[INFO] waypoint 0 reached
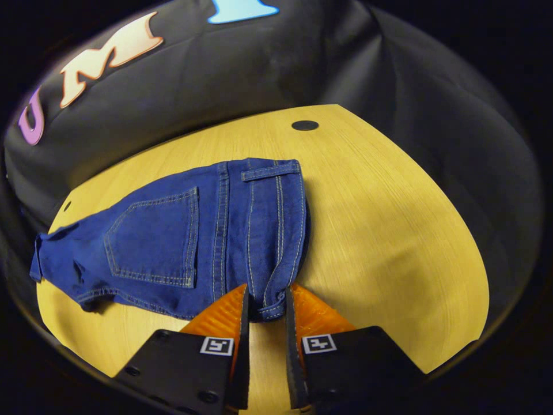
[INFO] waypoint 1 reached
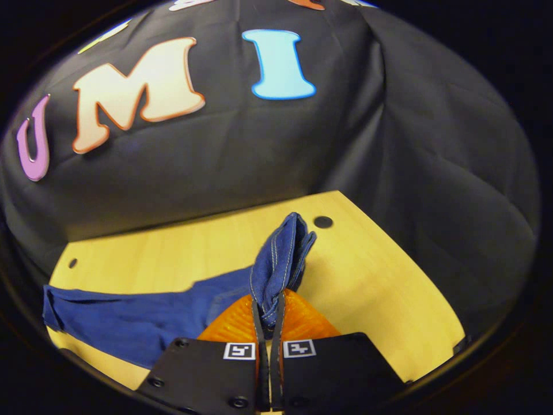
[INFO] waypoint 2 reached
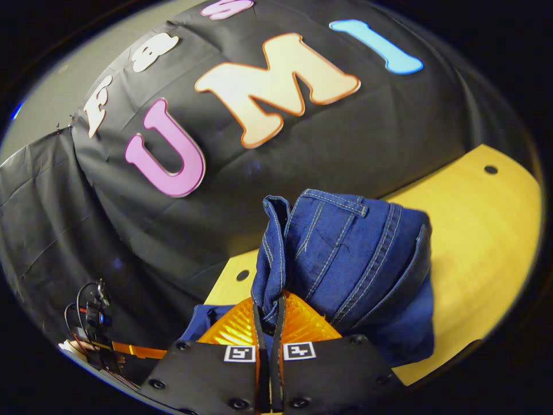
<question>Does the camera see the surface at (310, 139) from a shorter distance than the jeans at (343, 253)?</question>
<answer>Nope</answer>
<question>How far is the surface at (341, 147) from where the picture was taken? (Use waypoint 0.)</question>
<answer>The surface at (341, 147) sits about 0.290 m away.</answer>
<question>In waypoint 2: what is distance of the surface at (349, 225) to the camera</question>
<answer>The depth is 0.127 m.</answer>
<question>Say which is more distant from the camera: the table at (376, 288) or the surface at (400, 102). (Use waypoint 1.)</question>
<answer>The farther one is the surface at (400, 102).</answer>
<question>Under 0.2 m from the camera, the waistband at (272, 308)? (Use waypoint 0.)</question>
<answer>Yep</answer>
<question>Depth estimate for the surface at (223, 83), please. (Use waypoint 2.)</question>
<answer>The depth is 0.430 m.</answer>
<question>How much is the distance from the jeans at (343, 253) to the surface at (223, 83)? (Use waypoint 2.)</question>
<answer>Close to 0.595 m.</answer>
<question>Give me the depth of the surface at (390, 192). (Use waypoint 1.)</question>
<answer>Depth: 0.764 m.</answer>
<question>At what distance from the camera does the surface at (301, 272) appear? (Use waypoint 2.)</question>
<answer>Roughly 0.131 m.</answer>
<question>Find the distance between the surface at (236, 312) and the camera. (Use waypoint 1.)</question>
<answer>Around 0.099 m.</answer>
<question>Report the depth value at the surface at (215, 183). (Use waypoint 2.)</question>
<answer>0.575 m, roughly.</answer>
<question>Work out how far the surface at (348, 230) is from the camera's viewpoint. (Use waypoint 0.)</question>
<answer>Looks like 0.179 m.</answer>
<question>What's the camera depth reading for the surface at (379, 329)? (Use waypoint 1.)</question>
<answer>0.220 m from the camera.</answer>
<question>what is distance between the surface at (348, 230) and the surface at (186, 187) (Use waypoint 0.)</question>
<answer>Around 0.189 m.</answer>
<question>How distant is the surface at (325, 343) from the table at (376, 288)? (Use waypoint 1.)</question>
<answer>I'd say 0.328 m.</answer>
